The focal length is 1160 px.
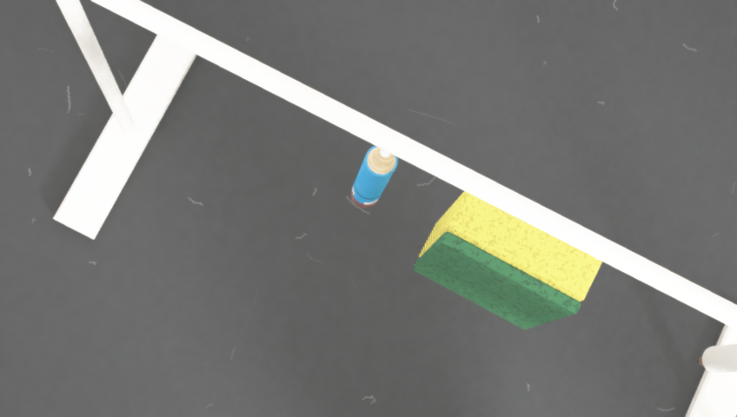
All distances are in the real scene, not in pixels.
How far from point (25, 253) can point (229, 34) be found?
8.37 inches

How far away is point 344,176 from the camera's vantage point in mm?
834

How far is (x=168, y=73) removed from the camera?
32.38 inches

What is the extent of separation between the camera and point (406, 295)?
82.3 cm

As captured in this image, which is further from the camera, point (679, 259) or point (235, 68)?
point (679, 259)

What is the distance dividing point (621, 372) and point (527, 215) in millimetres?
351

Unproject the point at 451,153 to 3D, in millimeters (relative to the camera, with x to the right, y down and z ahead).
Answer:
(60, -40, 844)

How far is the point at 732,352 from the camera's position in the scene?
1.975 ft

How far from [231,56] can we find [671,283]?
22.0cm

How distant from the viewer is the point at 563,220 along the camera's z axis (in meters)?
0.516

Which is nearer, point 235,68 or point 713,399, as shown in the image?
point 235,68

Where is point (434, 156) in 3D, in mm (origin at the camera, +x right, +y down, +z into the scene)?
(29, -23, 515)

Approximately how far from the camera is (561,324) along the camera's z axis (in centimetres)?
83.0

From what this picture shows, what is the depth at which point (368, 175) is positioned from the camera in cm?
56.9

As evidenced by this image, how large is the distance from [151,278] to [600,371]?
0.325 m

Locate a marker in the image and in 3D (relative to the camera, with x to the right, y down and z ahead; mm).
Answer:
(373, 176), at (2, -15, 563)

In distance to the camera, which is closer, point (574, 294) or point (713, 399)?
point (574, 294)

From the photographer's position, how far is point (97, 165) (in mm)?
807
